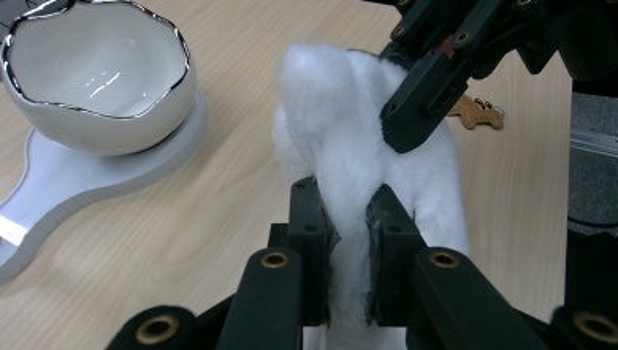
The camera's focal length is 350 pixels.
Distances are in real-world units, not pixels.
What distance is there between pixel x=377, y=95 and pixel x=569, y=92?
31.4cm
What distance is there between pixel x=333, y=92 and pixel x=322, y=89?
0.3cm
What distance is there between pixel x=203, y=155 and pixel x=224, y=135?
3.0cm
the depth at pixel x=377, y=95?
14.3cm
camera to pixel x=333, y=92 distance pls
9.8cm
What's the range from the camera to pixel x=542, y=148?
30.3cm
